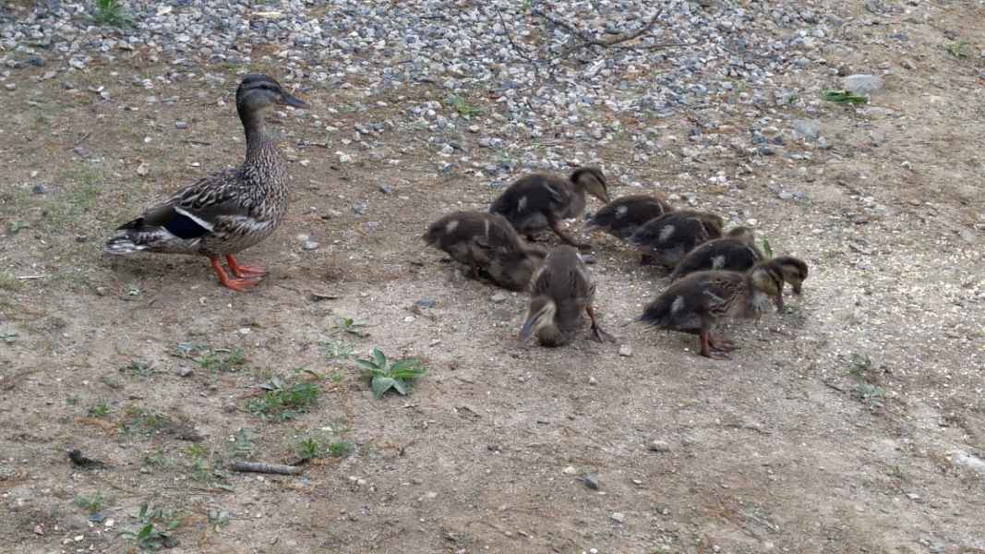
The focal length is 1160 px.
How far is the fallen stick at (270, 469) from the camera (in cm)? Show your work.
Edges: (229, 465), (302, 470)
Physical span: about 33.5 cm
Apparent span = sqrt((302 - 229)^2 + (470 - 465)^2) = 73 px
Distance from the camera = focal length * physical span / apparent span = 1160 * 33.5 / 73 = 532.3 cm
